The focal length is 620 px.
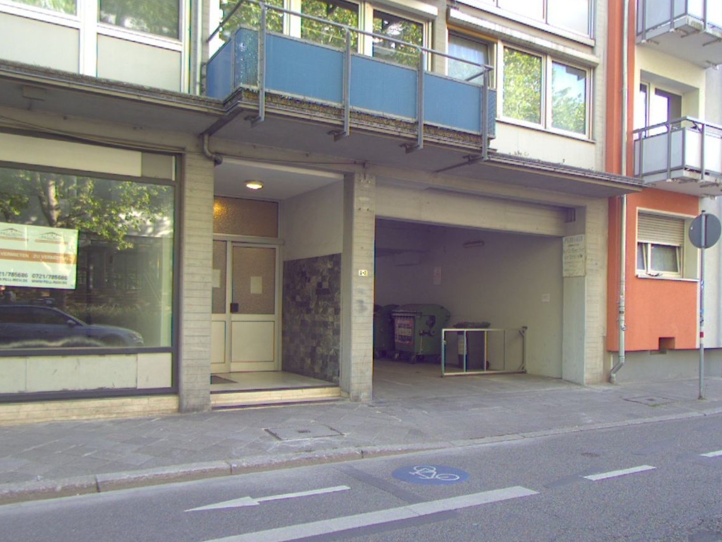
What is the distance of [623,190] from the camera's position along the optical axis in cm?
1266

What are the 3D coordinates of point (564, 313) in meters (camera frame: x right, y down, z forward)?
(4.08, 0.83, 12.54)

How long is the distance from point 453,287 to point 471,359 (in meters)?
2.12

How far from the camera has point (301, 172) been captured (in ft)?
31.5

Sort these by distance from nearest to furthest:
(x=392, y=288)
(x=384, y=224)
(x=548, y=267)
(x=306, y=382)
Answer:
(x=306, y=382)
(x=548, y=267)
(x=384, y=224)
(x=392, y=288)

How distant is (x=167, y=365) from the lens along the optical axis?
8055mm

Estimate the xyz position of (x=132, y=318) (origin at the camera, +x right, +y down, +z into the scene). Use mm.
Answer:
(-3792, 762, 10189)

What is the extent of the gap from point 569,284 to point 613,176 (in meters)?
2.27

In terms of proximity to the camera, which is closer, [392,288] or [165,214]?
[165,214]

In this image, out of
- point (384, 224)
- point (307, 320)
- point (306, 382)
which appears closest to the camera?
point (306, 382)

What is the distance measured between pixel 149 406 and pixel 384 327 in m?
9.32

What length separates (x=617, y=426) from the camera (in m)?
8.33

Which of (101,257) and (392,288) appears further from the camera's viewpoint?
(392,288)

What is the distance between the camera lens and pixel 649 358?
13.3 meters

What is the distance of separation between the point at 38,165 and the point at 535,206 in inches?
347

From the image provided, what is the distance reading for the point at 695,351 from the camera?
14.2 metres

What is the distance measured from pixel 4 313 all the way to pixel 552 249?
53.8ft

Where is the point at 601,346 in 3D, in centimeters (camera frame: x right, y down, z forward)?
(478, 145, 1239)

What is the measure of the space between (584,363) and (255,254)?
6683mm

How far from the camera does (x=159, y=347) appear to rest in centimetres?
804

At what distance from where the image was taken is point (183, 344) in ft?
26.6

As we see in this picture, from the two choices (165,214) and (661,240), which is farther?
(661,240)

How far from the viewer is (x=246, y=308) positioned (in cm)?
1126
